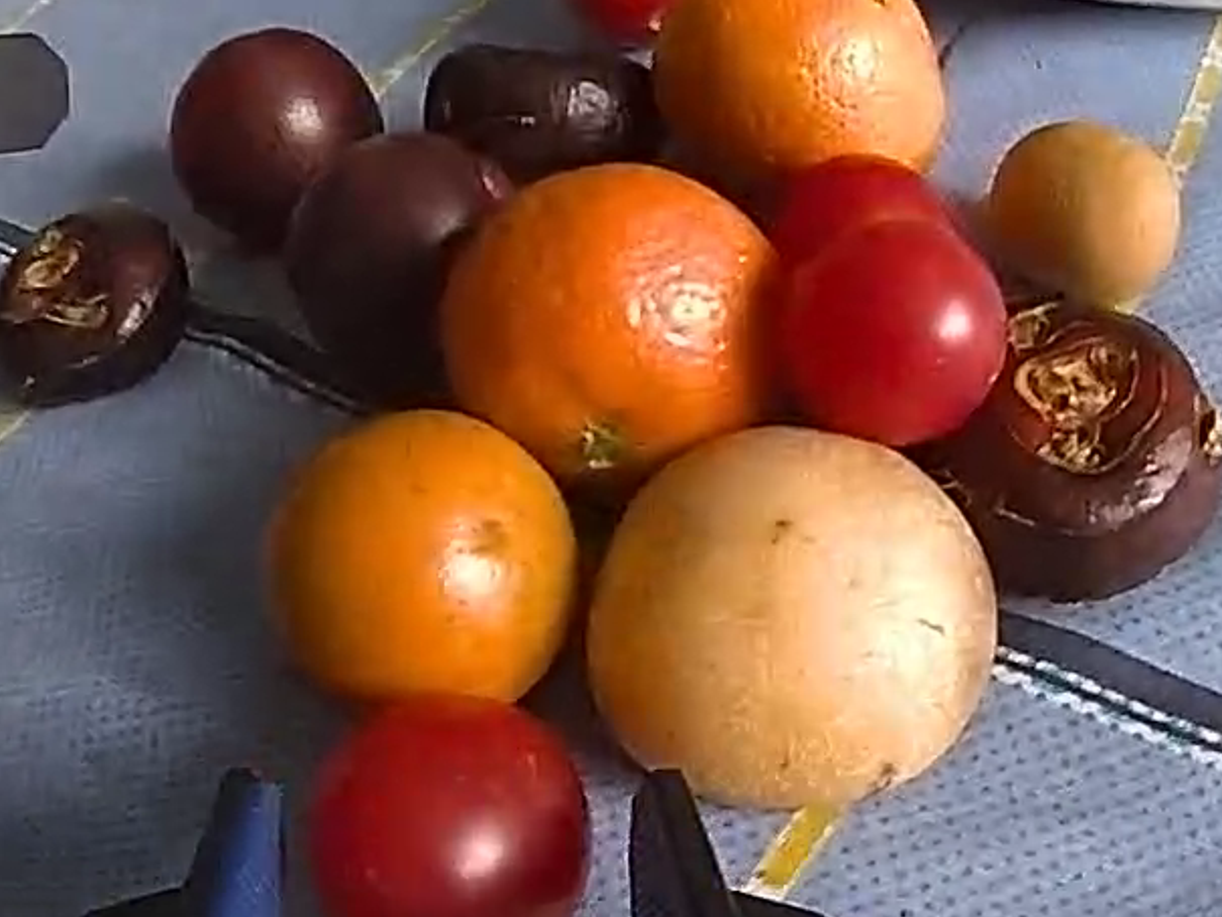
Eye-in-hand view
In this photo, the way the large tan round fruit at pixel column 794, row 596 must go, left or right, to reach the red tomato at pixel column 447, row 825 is left.
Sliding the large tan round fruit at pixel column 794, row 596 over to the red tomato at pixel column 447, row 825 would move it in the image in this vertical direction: down.
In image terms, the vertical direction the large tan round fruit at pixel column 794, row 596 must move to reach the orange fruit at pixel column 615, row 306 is up.
